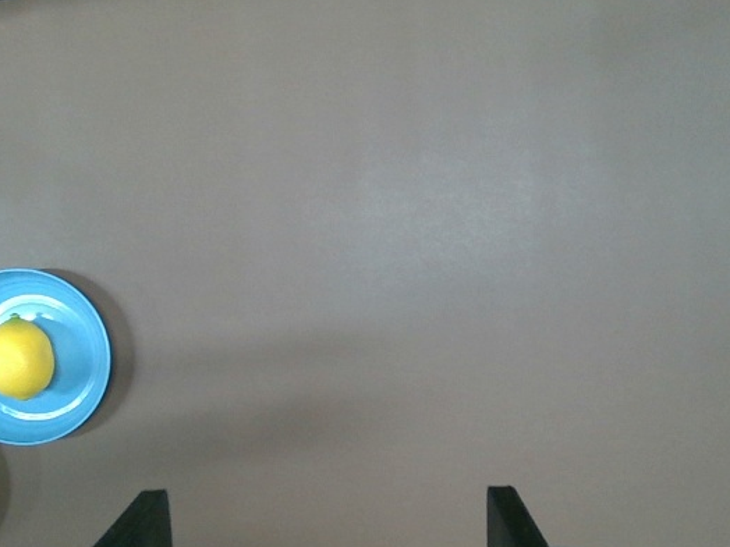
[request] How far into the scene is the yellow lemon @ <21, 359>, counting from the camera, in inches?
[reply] 21.8in
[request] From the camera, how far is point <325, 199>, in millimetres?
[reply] 612mm
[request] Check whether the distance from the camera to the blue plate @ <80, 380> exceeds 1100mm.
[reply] No
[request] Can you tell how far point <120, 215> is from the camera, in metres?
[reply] 0.614m
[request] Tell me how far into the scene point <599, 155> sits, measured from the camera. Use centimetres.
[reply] 61.0cm
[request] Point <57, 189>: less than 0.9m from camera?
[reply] Yes
